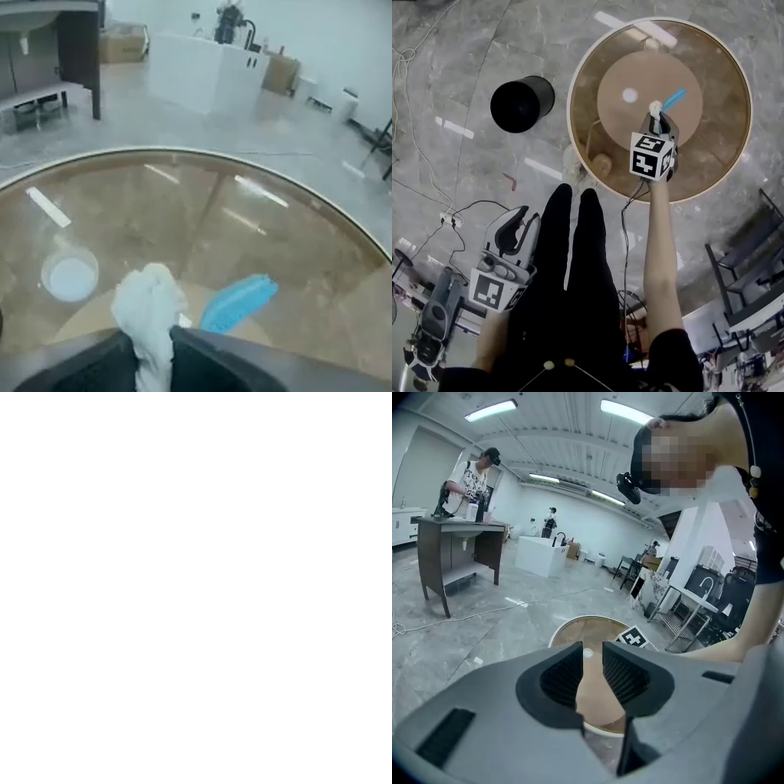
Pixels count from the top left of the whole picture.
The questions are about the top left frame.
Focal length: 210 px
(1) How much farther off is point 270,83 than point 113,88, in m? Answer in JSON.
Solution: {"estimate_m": 1.7}
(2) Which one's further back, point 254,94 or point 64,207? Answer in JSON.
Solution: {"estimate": "point 254,94"}
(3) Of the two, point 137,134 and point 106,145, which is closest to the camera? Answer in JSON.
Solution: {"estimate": "point 106,145"}
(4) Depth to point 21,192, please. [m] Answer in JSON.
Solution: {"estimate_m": 0.2}
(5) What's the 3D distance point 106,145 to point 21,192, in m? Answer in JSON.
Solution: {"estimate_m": 1.0}
